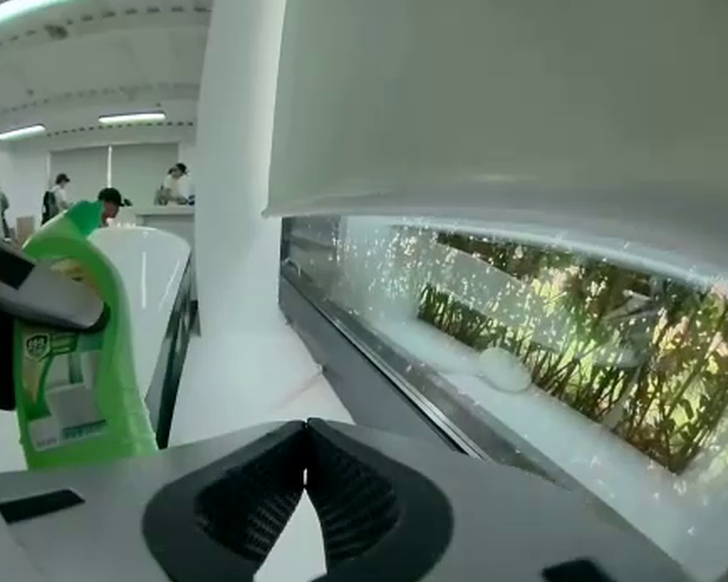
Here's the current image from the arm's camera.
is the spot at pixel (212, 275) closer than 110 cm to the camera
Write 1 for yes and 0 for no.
1

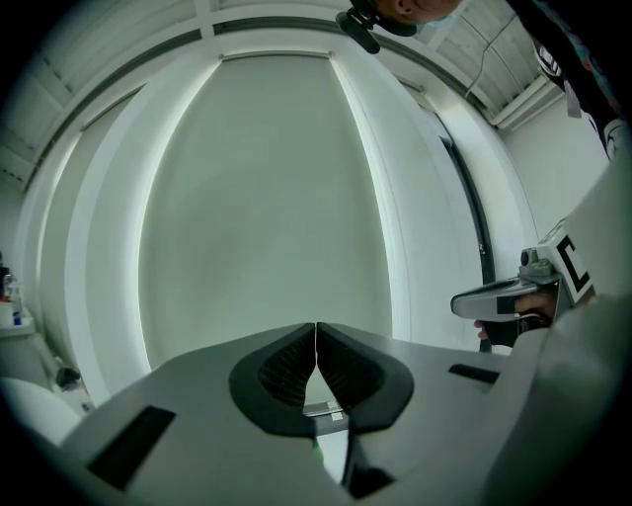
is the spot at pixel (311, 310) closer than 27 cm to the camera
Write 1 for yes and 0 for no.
0

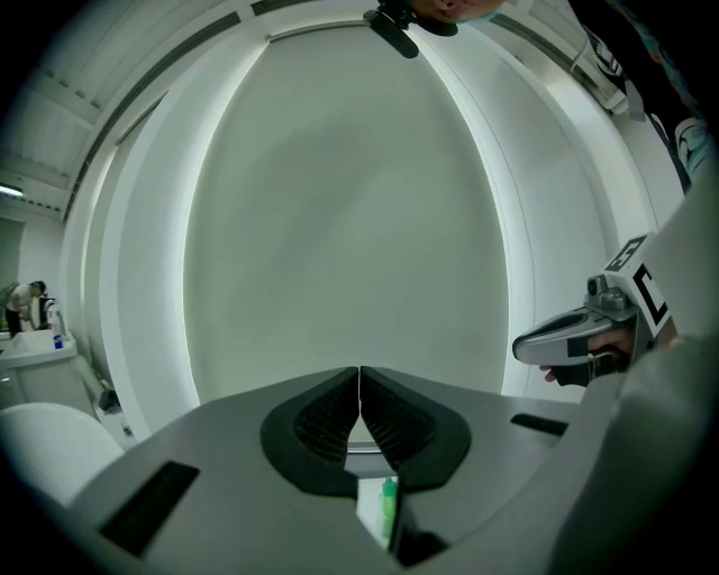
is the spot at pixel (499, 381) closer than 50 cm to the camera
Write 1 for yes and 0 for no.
1

